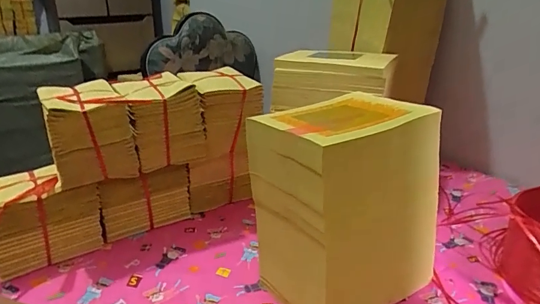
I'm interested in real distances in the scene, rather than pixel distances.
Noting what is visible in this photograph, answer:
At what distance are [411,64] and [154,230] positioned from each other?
2.429 feet

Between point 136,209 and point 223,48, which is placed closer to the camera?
point 136,209

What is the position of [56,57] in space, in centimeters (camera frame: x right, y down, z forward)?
(-105.5, -46.7, 203.0)

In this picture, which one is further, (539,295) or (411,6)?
(411,6)

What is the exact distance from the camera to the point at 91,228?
2.340ft

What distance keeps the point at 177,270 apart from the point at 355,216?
12.81 inches

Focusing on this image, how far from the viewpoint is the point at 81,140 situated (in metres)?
0.624

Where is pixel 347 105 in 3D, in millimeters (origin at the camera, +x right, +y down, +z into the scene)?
(118, -71, 621)

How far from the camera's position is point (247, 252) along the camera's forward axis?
2.410ft

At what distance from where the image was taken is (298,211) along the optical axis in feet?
1.709

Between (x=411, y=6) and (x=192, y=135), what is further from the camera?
(x=411, y=6)

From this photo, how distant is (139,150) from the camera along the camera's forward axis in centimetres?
71.9

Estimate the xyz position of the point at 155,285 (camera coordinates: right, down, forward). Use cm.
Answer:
(-18.1, 21.0, 65.2)

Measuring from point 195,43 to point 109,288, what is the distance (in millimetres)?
1114

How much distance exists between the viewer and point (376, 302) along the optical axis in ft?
1.939

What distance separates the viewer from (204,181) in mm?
808

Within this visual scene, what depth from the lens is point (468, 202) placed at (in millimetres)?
844

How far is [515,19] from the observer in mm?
1058

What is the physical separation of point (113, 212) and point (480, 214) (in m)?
0.691

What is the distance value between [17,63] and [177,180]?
4.806 ft

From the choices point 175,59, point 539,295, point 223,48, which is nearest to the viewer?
point 539,295

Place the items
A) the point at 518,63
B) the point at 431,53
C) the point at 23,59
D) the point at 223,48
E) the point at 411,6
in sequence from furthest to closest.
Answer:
the point at 23,59, the point at 223,48, the point at 518,63, the point at 431,53, the point at 411,6

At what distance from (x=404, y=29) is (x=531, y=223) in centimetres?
53.4
